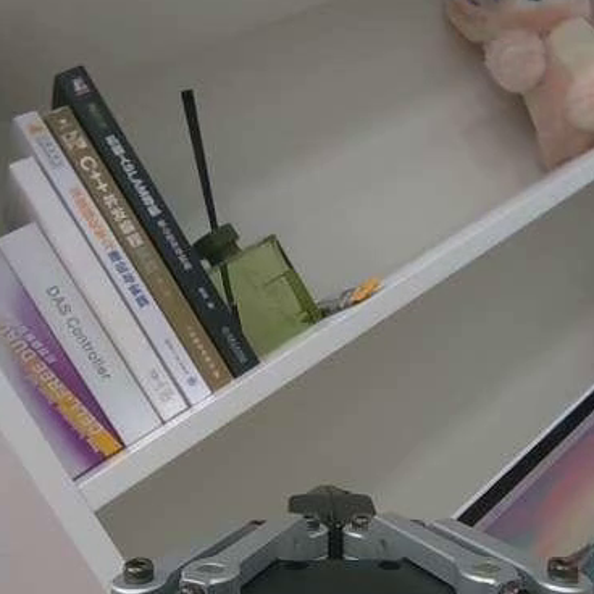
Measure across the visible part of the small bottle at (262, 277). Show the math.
Physical size ≈ 6.0 cm
Edge pixels: (233, 296), (289, 262)
Apparent size = √((289 − 233)² + (296 − 262)²) = 66 px
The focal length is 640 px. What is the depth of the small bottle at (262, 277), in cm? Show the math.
Distance = focal length × physical size / apparent size = 640 × 6.0 / 66 = 58.2 cm
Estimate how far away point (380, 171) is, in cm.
78.3
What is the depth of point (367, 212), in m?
0.768
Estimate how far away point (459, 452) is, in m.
0.770
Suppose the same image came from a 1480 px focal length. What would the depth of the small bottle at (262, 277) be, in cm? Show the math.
Distance = focal length × physical size / apparent size = 1480 × 6.0 / 66 = 134.5 cm
